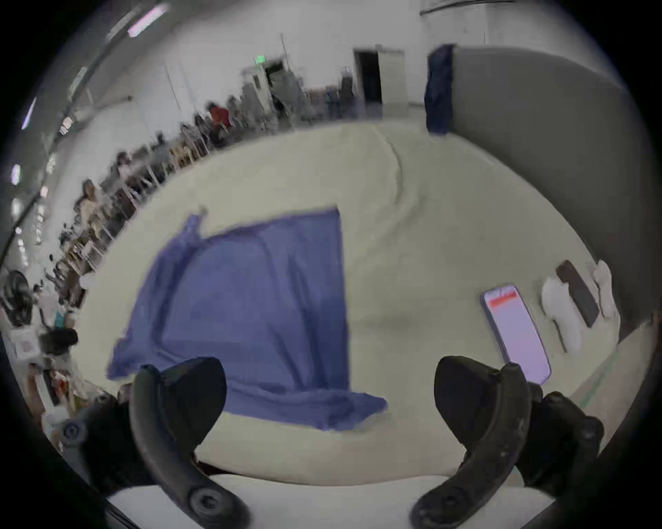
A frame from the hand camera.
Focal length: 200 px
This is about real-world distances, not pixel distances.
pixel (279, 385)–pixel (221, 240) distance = 34.5 centimeters
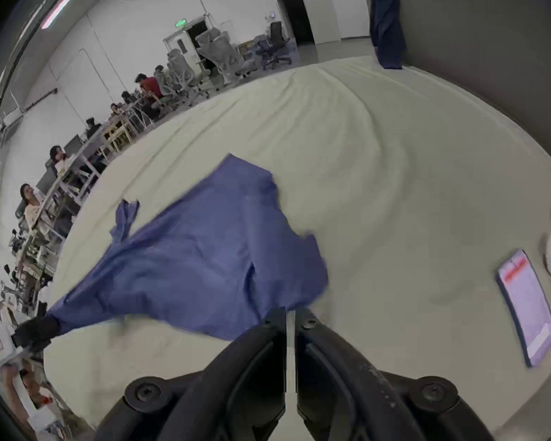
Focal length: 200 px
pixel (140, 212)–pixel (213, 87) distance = 437.4 centimeters
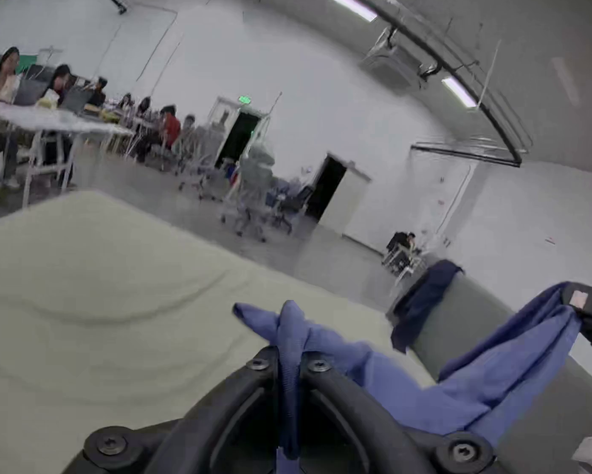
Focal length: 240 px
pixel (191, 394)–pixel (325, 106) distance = 744.3 centimeters
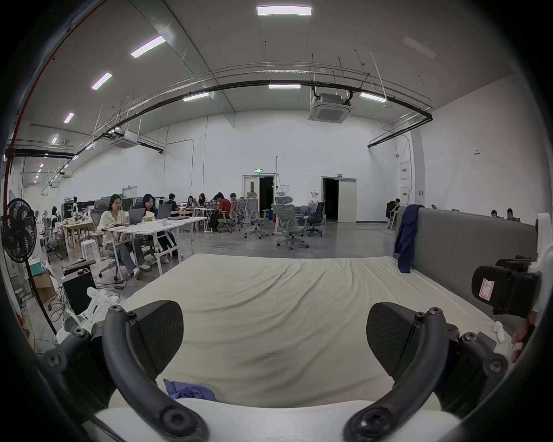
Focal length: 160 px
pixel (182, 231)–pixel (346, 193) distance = 703.0 centimeters
